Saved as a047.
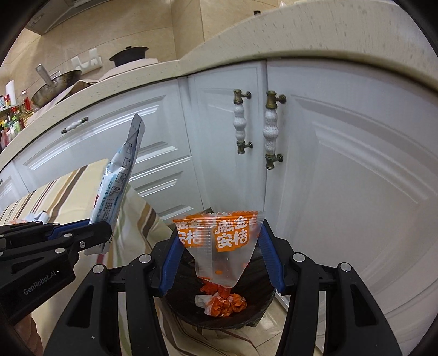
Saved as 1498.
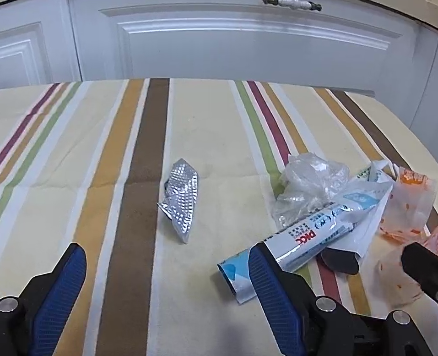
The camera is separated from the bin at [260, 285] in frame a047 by 13.1 inches.
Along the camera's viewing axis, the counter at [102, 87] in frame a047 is 14.4 inches out.
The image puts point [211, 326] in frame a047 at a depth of 9.5 inches.
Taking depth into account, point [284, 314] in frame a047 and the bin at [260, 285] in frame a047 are 13.2 inches apart.
